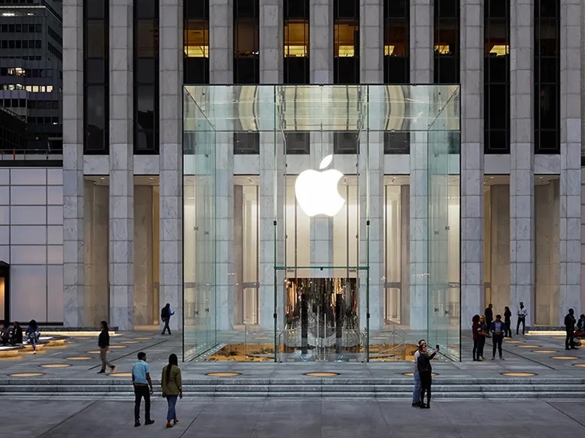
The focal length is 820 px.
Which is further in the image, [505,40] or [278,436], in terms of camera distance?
[505,40]

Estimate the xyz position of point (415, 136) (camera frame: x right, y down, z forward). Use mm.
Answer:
(5233, -3513, 34860)

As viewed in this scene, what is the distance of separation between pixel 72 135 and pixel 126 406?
2706 cm

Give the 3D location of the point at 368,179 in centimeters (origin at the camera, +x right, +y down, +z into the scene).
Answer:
(266, -138, 2884)

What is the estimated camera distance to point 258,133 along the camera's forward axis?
33.2 metres

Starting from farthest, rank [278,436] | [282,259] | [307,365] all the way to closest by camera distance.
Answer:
1. [282,259]
2. [307,365]
3. [278,436]

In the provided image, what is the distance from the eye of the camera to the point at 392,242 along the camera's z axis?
4657 cm

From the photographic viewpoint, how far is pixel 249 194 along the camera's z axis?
48440mm

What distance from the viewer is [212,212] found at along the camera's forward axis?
3117 cm

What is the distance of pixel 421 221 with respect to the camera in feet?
127

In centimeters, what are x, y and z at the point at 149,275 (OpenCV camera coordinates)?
(-879, 349, 5096)

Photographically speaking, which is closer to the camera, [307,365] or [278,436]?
[278,436]

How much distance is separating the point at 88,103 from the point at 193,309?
2133 centimetres

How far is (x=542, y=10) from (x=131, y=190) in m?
25.0

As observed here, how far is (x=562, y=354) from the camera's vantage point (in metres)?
31.7

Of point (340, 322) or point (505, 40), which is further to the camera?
point (505, 40)

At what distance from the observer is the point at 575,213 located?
44855 mm

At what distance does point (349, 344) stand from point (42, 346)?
13.8 meters

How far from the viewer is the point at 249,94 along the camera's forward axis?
29.9m

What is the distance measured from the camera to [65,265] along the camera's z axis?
46.0m

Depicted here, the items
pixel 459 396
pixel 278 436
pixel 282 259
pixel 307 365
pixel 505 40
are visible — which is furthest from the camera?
pixel 505 40

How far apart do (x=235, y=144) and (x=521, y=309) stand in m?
16.9

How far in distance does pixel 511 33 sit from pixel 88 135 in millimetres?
24273
